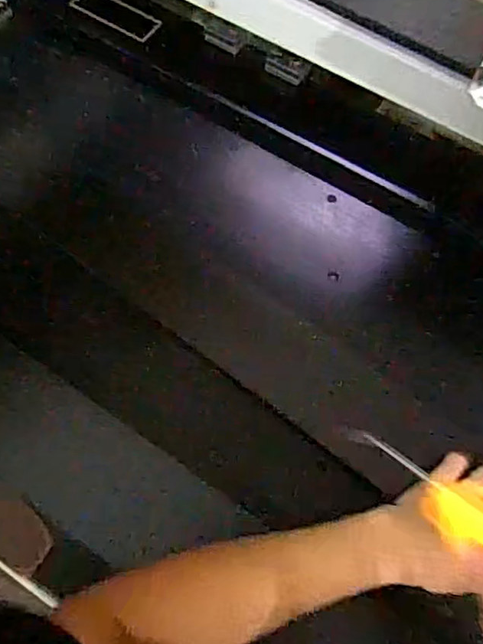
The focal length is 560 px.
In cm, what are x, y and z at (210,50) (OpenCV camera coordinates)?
(-4.1, -35.7, 71.5)

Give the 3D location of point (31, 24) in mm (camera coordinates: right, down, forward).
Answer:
(-290, -411, 747)

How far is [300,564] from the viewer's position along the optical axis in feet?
1.42

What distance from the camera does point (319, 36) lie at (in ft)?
2.09

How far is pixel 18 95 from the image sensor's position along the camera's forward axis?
0.74m

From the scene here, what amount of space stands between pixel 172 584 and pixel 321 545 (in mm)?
115

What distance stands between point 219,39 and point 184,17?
5.5cm

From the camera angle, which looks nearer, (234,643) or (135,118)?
(234,643)

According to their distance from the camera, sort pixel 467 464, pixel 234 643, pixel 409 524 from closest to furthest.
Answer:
pixel 234 643 → pixel 409 524 → pixel 467 464

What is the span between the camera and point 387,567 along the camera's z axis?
1.443 ft

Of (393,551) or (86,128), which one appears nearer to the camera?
(393,551)

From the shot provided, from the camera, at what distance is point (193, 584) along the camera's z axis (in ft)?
1.36

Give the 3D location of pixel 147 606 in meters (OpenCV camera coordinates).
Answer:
(-0.066, 0.196, 0.401)

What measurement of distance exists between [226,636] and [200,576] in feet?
0.14

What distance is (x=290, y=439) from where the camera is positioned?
579 millimetres

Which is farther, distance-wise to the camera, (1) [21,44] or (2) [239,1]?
(1) [21,44]

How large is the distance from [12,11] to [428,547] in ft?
2.71

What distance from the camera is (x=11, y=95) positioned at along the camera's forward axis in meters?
0.74

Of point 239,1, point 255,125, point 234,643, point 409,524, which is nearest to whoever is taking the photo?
point 234,643

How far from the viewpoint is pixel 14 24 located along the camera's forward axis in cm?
74.9

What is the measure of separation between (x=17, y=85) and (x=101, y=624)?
66.6cm

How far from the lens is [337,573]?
0.43 metres

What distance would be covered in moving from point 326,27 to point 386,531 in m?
0.54
